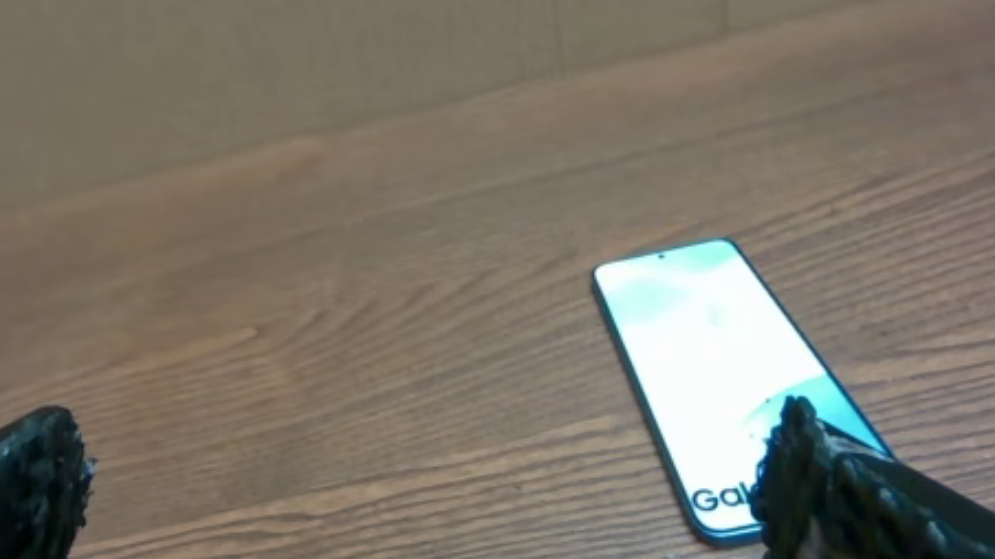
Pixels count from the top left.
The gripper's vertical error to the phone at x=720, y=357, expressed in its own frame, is 12.6 cm down.
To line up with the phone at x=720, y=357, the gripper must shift right.
